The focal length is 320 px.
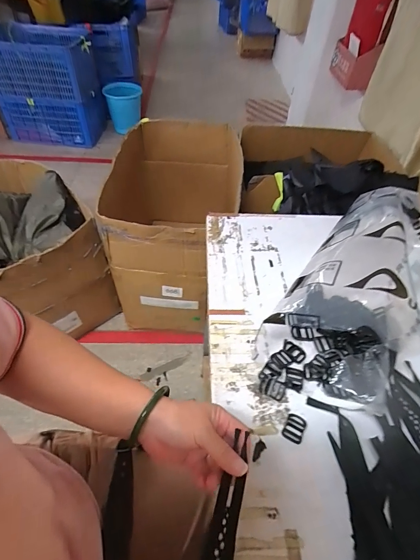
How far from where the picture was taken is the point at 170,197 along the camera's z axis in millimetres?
1753

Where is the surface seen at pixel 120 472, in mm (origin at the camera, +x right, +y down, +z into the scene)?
(-122, 262, 435)

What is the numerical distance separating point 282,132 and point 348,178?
1.859 ft

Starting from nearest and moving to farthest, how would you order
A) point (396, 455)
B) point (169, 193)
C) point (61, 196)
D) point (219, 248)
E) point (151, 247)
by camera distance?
point (396, 455), point (219, 248), point (151, 247), point (61, 196), point (169, 193)

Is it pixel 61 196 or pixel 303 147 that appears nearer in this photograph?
pixel 61 196

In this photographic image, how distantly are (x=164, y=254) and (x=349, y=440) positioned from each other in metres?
0.730

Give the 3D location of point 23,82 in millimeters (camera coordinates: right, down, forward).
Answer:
(-1077, -1140, 1847)

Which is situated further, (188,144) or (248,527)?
(188,144)

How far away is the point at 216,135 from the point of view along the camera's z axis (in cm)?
136.2

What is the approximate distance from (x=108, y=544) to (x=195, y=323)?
848mm

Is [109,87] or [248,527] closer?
[248,527]

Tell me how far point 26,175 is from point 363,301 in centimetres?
120.4

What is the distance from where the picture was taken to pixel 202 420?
0.346 metres

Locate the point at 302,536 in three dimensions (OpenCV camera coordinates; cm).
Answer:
(10.3, 28.5, 35.4)

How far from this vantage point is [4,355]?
0.294 meters

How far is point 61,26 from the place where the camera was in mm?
1959

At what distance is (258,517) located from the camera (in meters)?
0.364

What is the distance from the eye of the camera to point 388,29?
1.344 m

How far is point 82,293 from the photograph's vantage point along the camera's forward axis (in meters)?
1.107

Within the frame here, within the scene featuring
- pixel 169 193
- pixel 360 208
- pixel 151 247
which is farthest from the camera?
pixel 169 193

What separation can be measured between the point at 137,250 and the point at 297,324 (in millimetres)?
628

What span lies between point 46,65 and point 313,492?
2236 mm

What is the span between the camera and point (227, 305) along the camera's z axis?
556 mm
